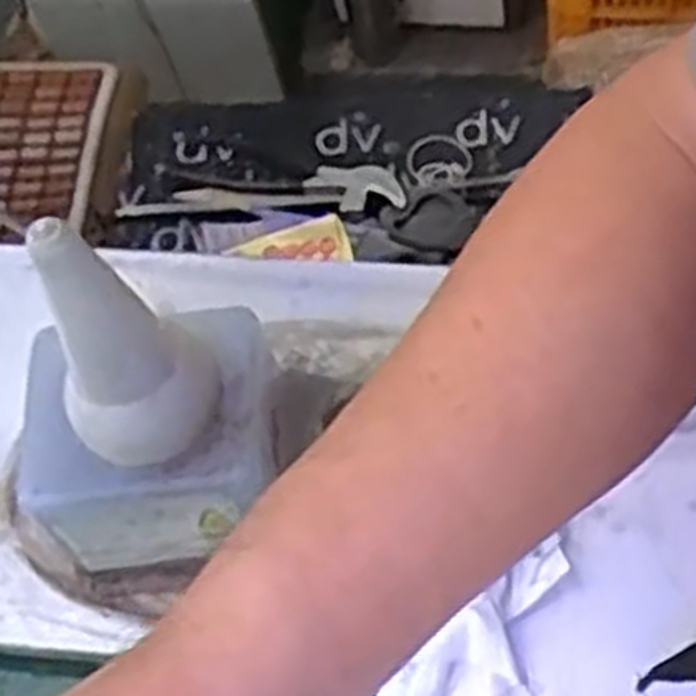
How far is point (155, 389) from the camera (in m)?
0.532
